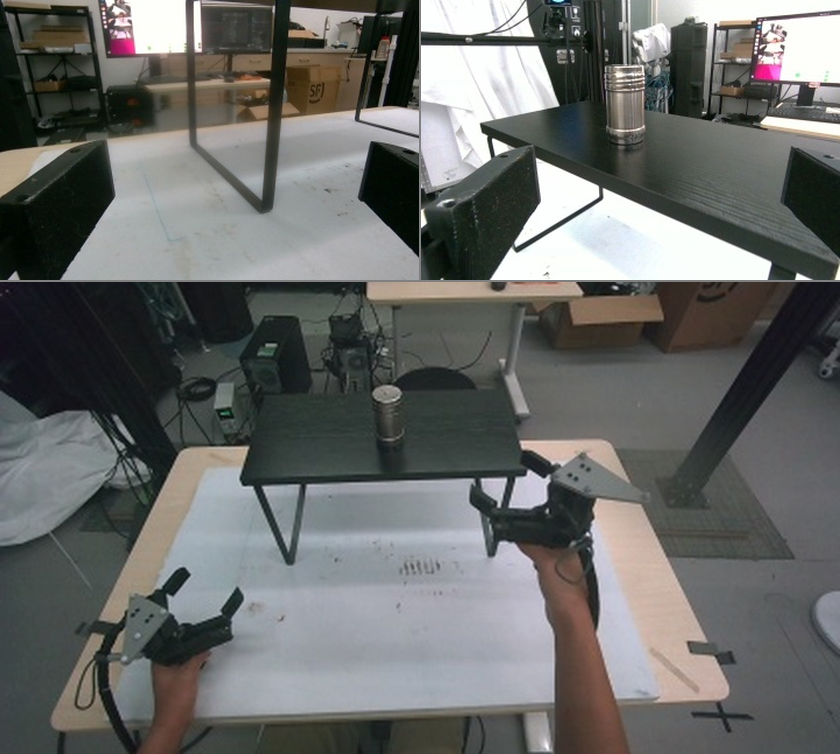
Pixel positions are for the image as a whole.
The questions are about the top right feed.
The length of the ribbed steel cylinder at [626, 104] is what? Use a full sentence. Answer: Along its longest axis, the ribbed steel cylinder at [626, 104] measures 8.1 cm.
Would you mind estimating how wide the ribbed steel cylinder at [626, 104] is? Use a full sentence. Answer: A grasp on the ribbed steel cylinder at [626, 104] requires a jaw opening of about 3.8 cm.
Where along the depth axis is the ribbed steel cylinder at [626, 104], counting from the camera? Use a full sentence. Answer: From where the picture was taken, the ribbed steel cylinder at [626, 104] is about 25.1 cm away.
